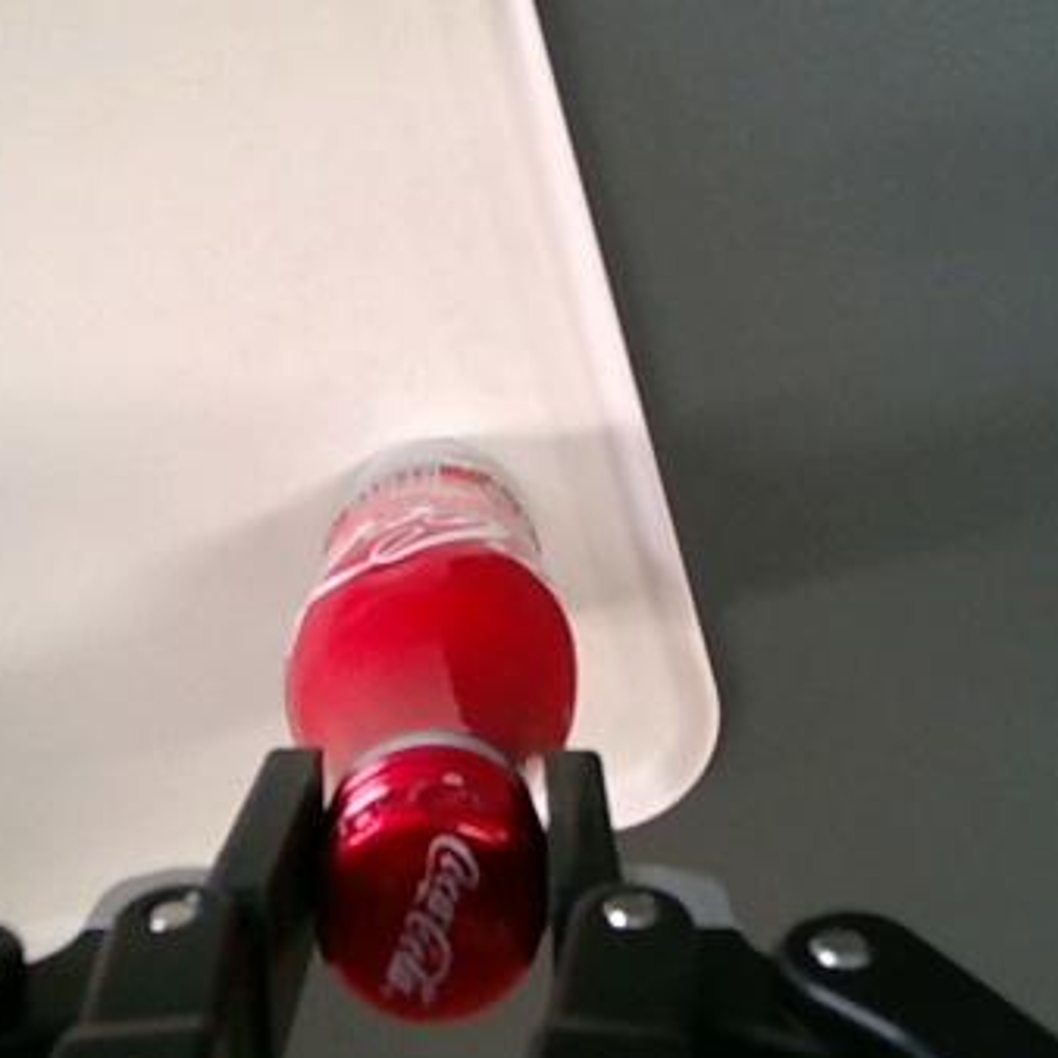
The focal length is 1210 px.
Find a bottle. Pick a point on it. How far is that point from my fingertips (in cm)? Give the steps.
Where the fingertips would meet: pixel (417, 817), depth ≈ 15.5 cm
Bottle: pixel (433, 652), depth ≈ 17.6 cm
Forward = object depth − fingertip depth = 17.6 − 15.5 = 2.1 cm
Right of the fingertips ≈ 0.1 cm
Down from the fingertips ≈ -1.7 cm
Total distance = √(forward² + right² + down²) = √(2.1² + 0.1² + (-1.7)²) = 2.7 cm
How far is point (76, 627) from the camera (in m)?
0.311
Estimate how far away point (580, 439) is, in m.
0.301
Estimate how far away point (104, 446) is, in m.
0.301
